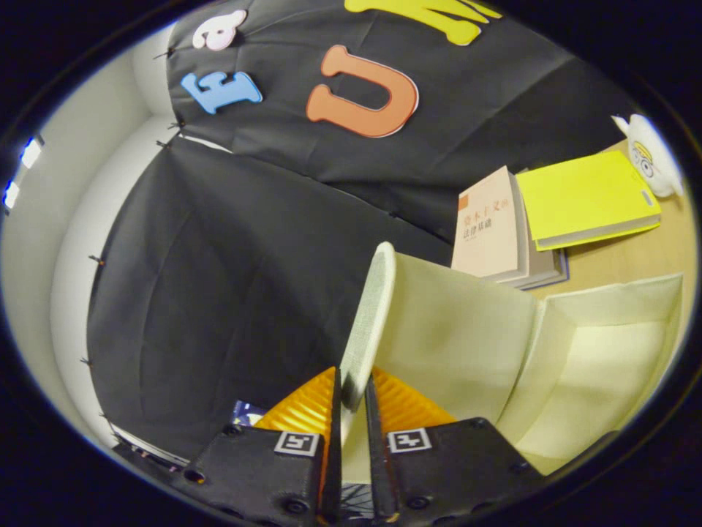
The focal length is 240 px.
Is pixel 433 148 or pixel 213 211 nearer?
pixel 433 148

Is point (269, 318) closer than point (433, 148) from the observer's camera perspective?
No

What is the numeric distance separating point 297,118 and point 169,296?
2.830 feet

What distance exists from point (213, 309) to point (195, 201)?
18.98 inches

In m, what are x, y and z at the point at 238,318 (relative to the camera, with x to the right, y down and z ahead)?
(-0.411, 0.224, 0.767)

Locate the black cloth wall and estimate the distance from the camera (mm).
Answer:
(227,278), 765 mm

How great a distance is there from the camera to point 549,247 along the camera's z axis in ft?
0.892

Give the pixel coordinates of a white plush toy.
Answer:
(651,157)

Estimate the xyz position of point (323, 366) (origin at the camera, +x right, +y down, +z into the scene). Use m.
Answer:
(-0.105, 0.448, 0.817)

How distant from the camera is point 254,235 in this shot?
2.563 ft

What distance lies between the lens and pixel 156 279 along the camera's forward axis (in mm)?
694

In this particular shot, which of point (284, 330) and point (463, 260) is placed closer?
point (463, 260)

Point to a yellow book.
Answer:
(582,197)

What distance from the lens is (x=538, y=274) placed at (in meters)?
0.283

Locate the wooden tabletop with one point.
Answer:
(629,252)

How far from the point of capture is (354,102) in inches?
18.97

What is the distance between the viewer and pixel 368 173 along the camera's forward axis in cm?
73.3

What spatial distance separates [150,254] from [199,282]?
287 millimetres

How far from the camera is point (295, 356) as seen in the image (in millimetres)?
800

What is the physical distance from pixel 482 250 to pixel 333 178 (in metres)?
0.614

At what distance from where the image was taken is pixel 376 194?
32.17 inches
